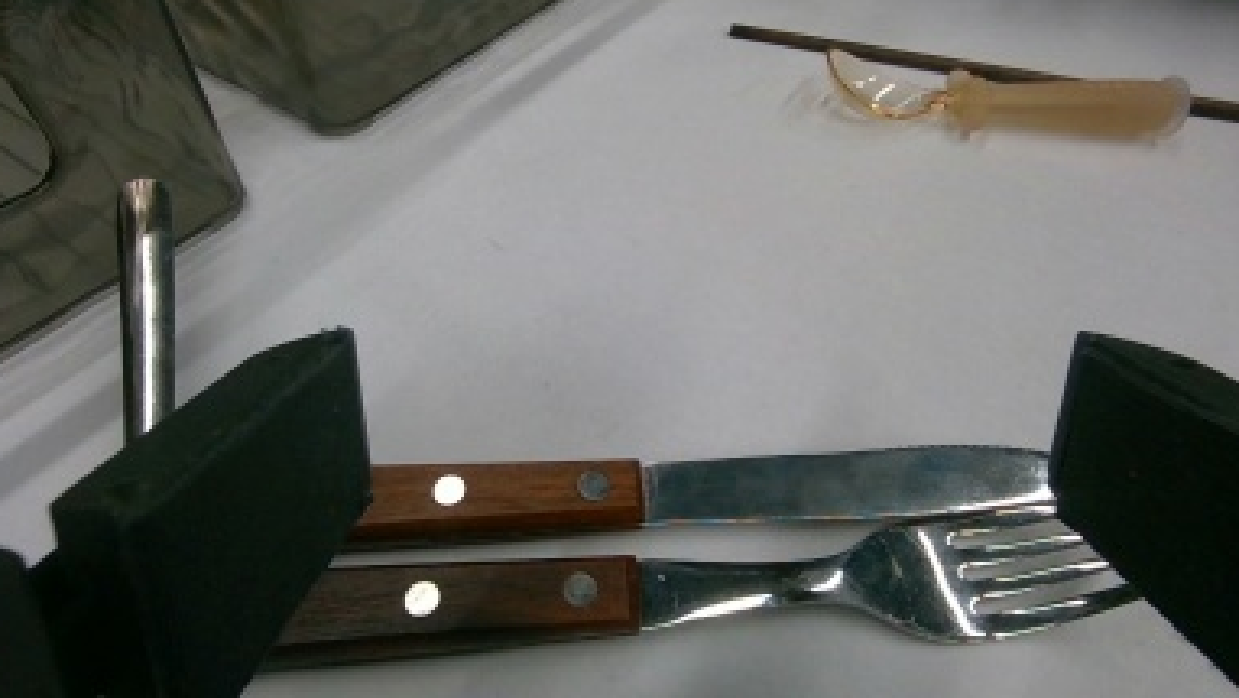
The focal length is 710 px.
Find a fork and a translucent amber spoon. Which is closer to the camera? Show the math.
Fork: at (987, 576), depth ≈ 13.7 cm
Translucent amber spoon: at (1107, 108), depth ≈ 23.7 cm
Depths: 13.7 < 23.7
Answer: fork
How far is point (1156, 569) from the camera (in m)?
0.072
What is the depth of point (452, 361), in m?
0.164
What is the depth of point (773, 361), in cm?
17.2
